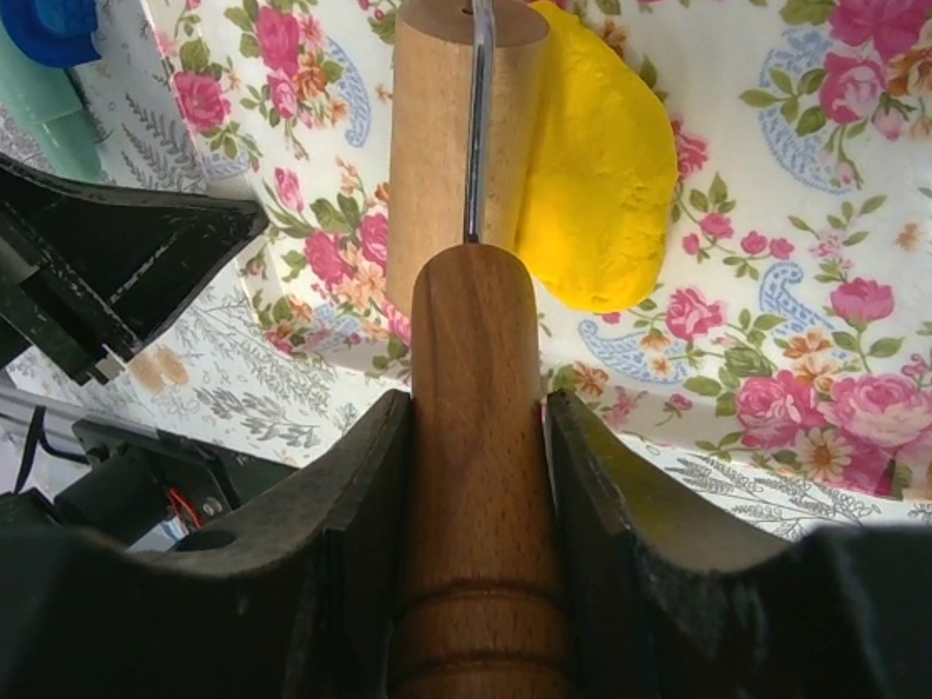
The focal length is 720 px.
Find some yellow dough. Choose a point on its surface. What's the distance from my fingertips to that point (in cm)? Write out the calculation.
Where the fingertips would meet: pixel (483, 405), depth ≈ 14.9 cm
Yellow dough: pixel (591, 242), depth ≈ 21.6 cm
Forward = object depth - fingertip depth = 21.6 - 14.9 = 6.7 cm
Right of the fingertips ≈ 3.2 cm
Down from the fingertips ≈ -4.0 cm
Total distance = √(forward² + right² + down²) = √(6.7² + 3.2² + (-4.0)²) = 8.4 cm
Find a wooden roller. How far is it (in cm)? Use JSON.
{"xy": [482, 638], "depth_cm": 9.7}
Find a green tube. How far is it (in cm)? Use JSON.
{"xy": [50, 120], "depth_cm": 34.9}
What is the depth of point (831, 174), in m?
0.188
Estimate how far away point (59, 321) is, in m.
0.260
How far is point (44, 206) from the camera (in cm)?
25.7
